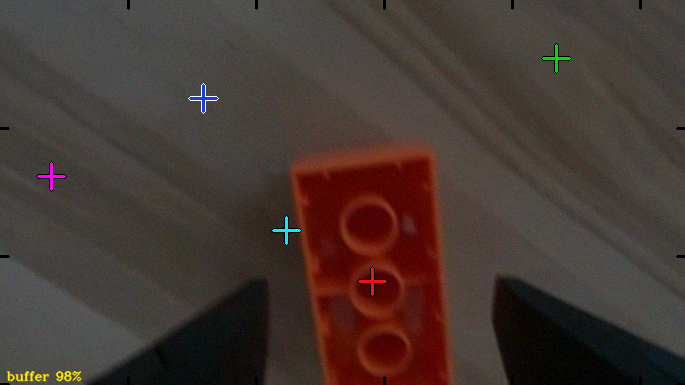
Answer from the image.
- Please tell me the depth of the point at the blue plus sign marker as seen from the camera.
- around 13.5 cm
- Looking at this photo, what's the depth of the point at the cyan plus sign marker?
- around 14.4 cm
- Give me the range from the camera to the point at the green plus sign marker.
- around 13.6 cm
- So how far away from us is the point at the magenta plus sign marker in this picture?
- around 13.9 cm
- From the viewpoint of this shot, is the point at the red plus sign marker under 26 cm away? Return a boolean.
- true
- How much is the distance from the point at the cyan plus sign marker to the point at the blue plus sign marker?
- around 4.2 cm
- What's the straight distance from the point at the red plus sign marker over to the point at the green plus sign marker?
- around 7.5 cm
